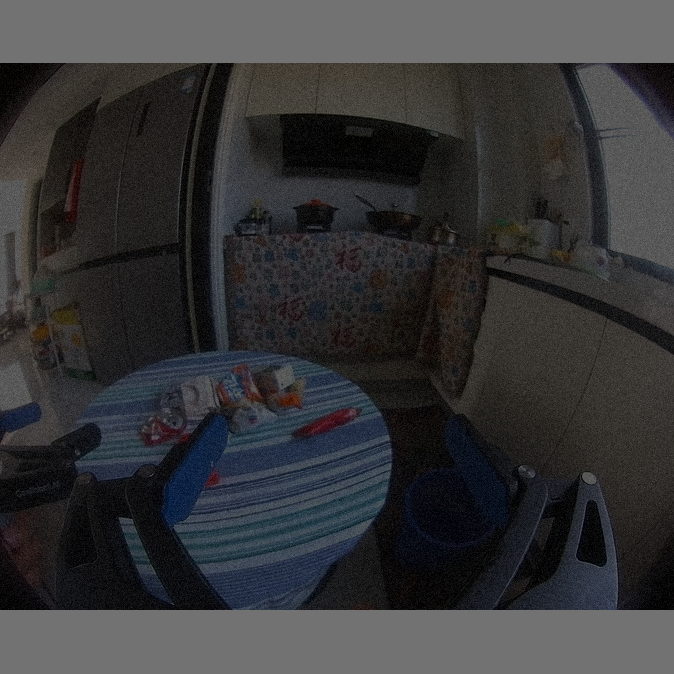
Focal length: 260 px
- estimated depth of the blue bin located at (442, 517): 61.6 centimeters
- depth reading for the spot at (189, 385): 44.7 centimeters
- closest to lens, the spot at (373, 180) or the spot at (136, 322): the spot at (136, 322)
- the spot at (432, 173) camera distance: 144.3 centimeters
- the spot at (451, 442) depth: 10.4 centimeters
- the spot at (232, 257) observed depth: 103.4 centimeters
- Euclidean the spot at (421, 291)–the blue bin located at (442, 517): 94.1 centimeters
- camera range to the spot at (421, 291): 114.4 centimeters
